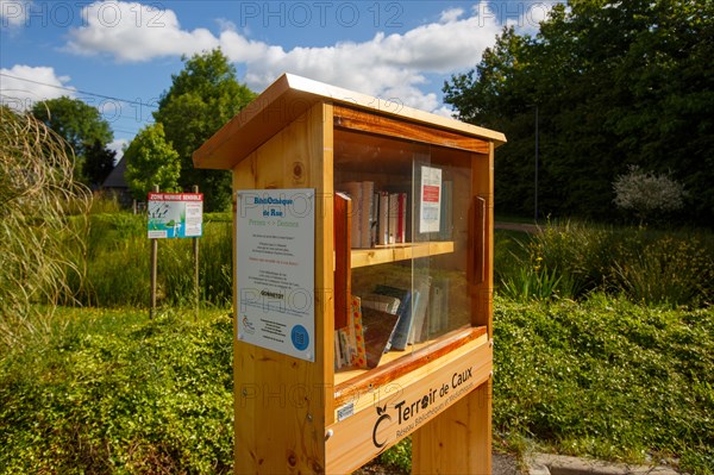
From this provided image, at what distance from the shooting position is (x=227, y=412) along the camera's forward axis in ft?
9.73

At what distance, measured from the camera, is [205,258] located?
695 cm

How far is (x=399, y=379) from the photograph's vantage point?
1815 mm

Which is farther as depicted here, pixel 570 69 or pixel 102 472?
pixel 570 69

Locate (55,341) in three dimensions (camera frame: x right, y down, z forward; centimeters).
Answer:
(-222, 76, 367)

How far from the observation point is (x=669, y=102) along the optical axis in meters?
16.9

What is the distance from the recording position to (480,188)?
7.95 feet

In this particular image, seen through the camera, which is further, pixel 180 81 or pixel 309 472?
pixel 180 81

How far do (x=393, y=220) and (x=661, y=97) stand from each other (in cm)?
2040

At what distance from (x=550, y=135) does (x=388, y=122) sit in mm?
27811

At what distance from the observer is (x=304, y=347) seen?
1486mm

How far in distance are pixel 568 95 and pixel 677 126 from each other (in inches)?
349

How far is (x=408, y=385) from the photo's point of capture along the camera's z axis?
1.83m

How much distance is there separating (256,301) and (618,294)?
5826 mm

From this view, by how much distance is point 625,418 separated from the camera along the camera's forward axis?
342 cm

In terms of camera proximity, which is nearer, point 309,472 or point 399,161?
point 309,472

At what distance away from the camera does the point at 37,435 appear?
8.30 ft

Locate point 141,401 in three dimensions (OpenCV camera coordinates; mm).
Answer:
(-1212, 922, 2805)

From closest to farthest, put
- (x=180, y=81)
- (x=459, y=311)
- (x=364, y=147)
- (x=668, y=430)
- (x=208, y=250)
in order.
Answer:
1. (x=364, y=147)
2. (x=459, y=311)
3. (x=668, y=430)
4. (x=208, y=250)
5. (x=180, y=81)

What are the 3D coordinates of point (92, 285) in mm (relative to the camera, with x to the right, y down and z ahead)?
(-3510, 631, 6625)

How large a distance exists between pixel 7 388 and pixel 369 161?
2.50m

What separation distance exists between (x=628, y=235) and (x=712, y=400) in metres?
4.36

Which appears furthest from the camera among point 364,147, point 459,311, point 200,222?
point 200,222
